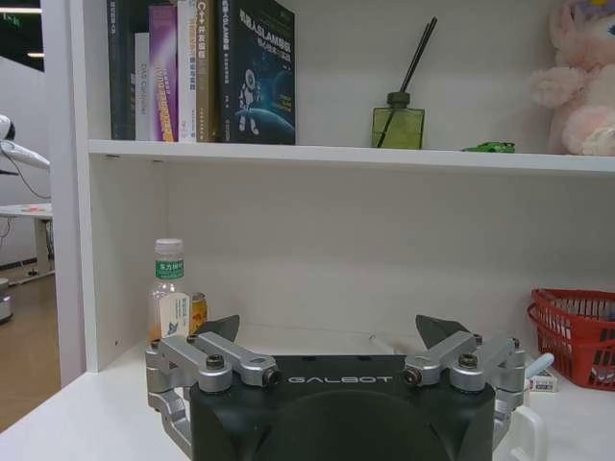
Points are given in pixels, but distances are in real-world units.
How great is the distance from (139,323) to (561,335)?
2.350 ft

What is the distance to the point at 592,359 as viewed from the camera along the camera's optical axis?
568mm

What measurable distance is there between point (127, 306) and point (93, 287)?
10.3cm

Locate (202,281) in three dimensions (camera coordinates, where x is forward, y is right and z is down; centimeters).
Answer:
(78.8, -22.1, 9.4)

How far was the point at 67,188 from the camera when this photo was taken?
0.795 metres

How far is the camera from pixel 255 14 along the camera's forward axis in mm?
590

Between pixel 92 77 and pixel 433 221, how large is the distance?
0.609 m

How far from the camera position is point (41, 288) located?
345.4 cm

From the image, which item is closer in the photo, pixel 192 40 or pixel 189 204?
pixel 192 40

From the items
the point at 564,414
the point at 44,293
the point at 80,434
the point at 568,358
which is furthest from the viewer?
the point at 44,293

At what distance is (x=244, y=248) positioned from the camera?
769 millimetres

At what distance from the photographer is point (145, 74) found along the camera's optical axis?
0.577 m

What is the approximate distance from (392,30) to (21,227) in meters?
4.843

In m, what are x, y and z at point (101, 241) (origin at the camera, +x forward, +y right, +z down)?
(0.562, -0.309, 0.007)

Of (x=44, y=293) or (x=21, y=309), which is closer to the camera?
(x=21, y=309)

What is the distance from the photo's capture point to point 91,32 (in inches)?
20.40

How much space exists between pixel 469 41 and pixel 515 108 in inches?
5.76

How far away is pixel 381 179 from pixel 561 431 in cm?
47.0

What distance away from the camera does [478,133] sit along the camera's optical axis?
700 millimetres

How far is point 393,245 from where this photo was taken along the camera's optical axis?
739mm

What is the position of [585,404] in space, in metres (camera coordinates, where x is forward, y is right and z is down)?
(0.539, 0.397, 0.241)

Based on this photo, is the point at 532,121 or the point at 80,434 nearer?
the point at 80,434

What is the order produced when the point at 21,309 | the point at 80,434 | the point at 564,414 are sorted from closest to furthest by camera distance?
the point at 80,434
the point at 564,414
the point at 21,309
